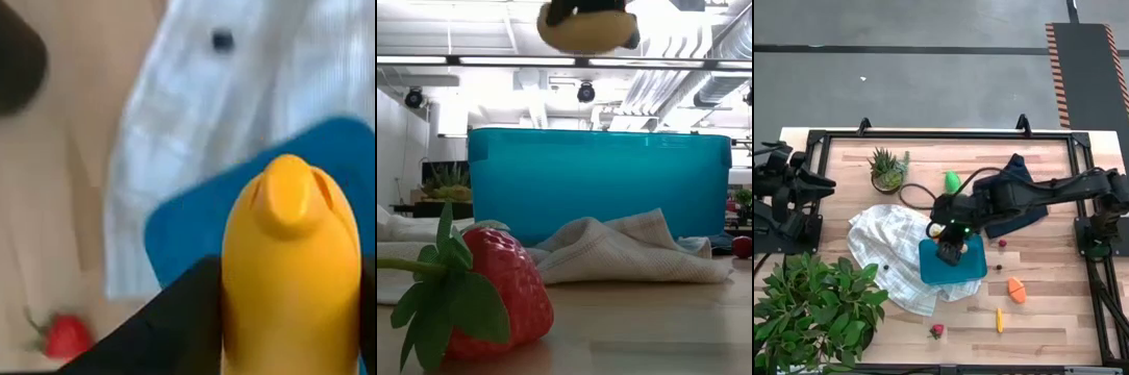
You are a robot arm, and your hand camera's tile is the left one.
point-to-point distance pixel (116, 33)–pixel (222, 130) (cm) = 12.2
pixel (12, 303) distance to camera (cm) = 38.1
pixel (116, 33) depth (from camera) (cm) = 37.8
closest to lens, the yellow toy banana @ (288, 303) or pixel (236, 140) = yellow toy banana @ (288, 303)
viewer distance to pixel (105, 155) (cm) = 36.7
